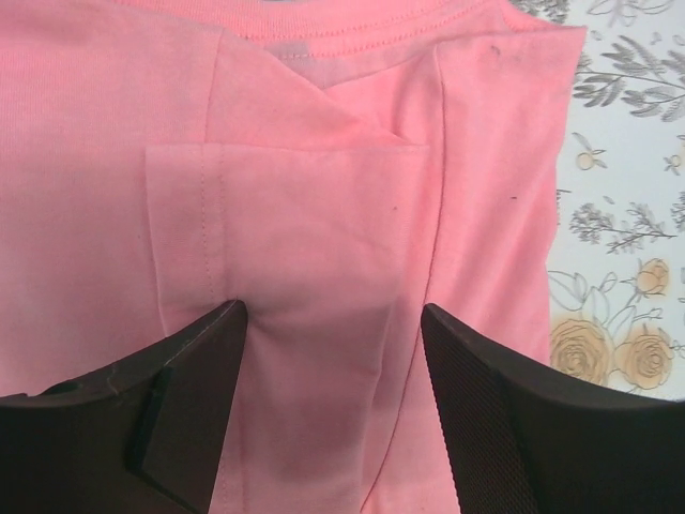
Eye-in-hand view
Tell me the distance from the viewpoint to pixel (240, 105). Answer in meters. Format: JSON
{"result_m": 0.14}
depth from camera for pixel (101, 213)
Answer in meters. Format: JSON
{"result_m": 0.14}
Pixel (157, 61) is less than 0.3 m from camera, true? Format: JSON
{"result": true}
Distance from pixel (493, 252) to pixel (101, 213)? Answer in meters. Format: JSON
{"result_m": 0.14}
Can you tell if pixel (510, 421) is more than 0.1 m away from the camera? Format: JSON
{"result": false}
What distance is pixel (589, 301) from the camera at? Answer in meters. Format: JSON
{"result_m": 0.19}
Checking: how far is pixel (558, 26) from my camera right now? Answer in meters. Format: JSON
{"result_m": 0.18}
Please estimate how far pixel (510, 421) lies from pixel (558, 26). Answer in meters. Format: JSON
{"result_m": 0.18}
